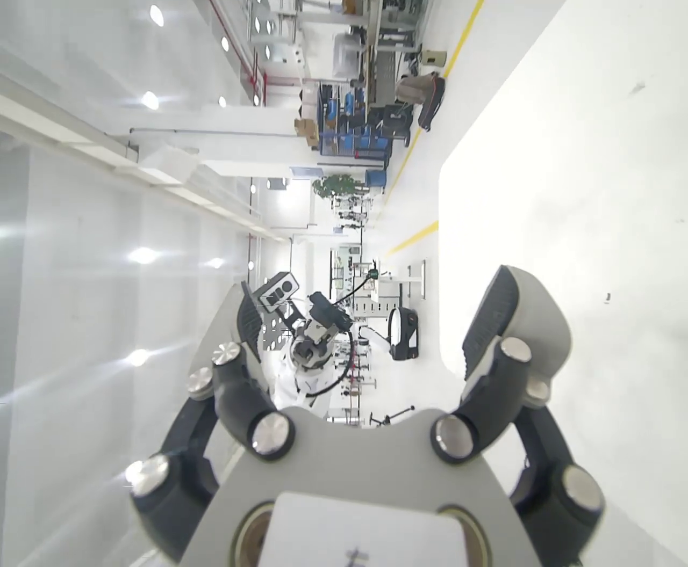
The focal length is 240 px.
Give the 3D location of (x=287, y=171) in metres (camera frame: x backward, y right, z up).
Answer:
(-5.173, -1.666, 2.037)

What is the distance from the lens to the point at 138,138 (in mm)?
4035

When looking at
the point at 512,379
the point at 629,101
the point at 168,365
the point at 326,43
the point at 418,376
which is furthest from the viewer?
the point at 168,365

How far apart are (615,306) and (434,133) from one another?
2.883 metres

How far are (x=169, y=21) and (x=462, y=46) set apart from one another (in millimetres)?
5796

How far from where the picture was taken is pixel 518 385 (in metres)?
0.070

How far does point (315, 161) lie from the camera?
15.824ft

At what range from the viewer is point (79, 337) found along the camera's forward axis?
12.401 ft

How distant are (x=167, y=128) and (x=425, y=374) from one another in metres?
6.068

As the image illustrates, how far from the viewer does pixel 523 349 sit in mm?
76

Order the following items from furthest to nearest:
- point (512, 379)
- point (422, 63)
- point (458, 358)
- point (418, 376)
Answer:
1. point (418, 376)
2. point (422, 63)
3. point (458, 358)
4. point (512, 379)

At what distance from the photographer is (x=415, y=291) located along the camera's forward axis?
11.227 ft

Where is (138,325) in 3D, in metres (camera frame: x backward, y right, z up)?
(-4.649, -4.387, -1.169)

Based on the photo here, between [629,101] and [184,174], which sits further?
[184,174]

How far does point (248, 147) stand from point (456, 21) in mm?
4026

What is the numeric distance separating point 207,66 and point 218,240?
4082 mm

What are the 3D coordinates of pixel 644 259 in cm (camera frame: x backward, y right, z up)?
(-22.3, 26.0, 0.6)

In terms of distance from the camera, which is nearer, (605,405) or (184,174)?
(605,405)

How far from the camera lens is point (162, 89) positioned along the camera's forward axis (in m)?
4.487

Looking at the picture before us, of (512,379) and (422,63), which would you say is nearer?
(512,379)

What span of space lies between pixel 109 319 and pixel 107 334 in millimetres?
254

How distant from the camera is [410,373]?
3657 mm

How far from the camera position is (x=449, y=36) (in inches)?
89.53
